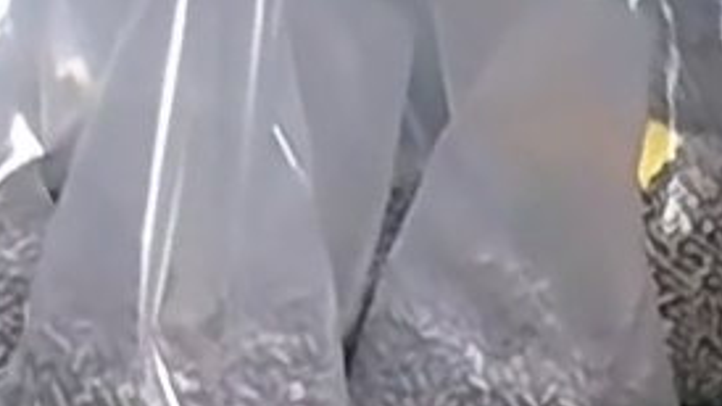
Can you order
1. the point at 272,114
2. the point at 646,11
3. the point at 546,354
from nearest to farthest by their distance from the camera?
the point at 272,114 < the point at 546,354 < the point at 646,11

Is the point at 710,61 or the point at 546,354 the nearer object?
the point at 546,354

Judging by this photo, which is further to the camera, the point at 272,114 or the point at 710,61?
the point at 710,61

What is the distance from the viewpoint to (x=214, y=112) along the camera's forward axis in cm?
54.9

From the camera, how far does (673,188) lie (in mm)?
701

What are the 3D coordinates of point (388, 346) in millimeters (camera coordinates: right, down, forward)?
(11, 56, 628)

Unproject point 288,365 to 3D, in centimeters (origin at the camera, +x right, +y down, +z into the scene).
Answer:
(-2.5, 5.5, 54.8)

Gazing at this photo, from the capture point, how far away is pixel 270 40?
0.537 meters

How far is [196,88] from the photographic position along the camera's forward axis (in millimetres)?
549

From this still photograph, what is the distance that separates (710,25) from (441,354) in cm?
20.9

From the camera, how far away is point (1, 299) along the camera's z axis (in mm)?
604

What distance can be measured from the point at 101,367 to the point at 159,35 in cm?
11.5

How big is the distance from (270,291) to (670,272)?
0.671 feet

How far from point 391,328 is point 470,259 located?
0.045 m

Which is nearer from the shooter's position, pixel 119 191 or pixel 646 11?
pixel 119 191

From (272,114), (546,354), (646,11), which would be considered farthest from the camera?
(646,11)

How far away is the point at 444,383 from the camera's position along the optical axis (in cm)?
61.0

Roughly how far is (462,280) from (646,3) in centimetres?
15.7

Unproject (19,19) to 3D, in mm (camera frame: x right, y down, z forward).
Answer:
(-131, -70, 618)

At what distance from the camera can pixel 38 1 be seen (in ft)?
2.046

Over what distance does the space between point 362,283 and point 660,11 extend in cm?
19.0

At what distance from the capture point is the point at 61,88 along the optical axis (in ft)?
2.136

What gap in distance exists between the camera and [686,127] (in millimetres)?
726
